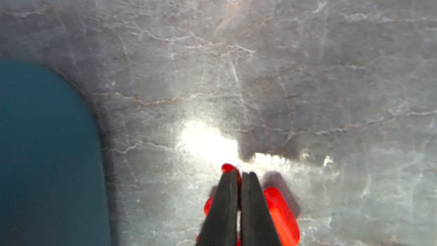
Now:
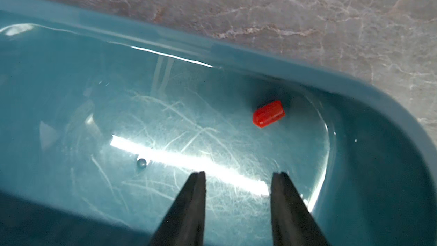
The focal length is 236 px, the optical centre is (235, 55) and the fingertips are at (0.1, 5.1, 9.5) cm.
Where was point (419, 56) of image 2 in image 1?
[170, 16]
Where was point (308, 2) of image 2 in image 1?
out of view
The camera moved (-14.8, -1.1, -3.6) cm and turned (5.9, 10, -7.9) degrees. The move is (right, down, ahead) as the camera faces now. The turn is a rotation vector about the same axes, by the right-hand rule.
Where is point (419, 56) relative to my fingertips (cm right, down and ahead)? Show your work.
Same point in image 1: (170, 16)
Lens distortion: small
Without the rotation = (170, 16) rotated by (-5.9, -10, 7.9) degrees = (129, 27)
Disparity in x = 129 - 419 = -290 px
Pixels from centre = 129 - 235 = -106 px
Depth = (focal length · move right - pixels from centre · move ahead) / disparity = (236 · (-14.8) - (-106) · (-3.6)) / (-290) = (-3492.8 - 381.6) / (-290) = -3874.4 / (-290) = 13.4 cm
Right of the camera = (x - centre x) · depth / focal length = (419 - 235) · 13.4 / 236 = 10.4 cm
Down from the camera = (y - centre y) · depth / focal length = (56 - 55) · 13.4 / 236 = 0.1 cm
Offset = (right, down, depth) - fingertips = (10.4, 0.1, 13.4) - (0.1, 5.1, 9.5) = (10.3, -5.0, 3.9) cm
Between the fingers? no
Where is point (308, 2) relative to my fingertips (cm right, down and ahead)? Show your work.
Same point in image 1: out of view, so can't triangulate
Depth by eye ≈ 13.1 cm
Right of the camera ≈ 4.1 cm
Down from the camera ≈ -2.7 cm
Offset = (right, down, depth) - fingertips = (4.1, -2.7, 13.1) - (0.1, 5.1, 9.5) = (4.0, -7.8, 3.6) cm
Between the fingers? no
